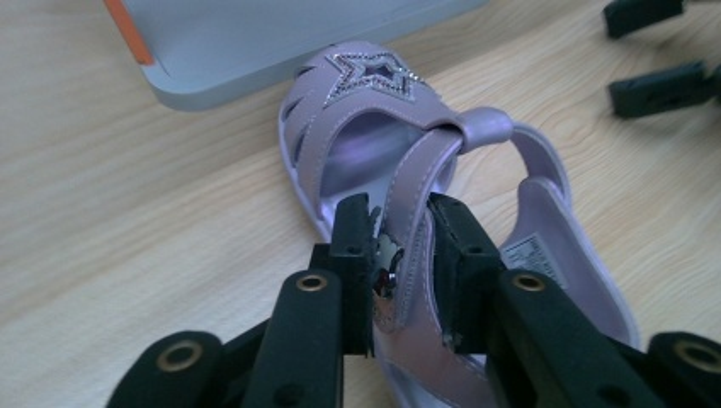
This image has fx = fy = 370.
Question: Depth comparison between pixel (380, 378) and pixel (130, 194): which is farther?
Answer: pixel (130, 194)

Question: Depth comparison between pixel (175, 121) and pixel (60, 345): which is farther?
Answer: pixel (175, 121)

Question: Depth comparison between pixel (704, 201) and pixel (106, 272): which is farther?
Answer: pixel (704, 201)

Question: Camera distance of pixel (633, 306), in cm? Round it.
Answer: 16 cm

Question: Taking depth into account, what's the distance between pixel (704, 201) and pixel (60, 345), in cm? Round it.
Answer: 29 cm

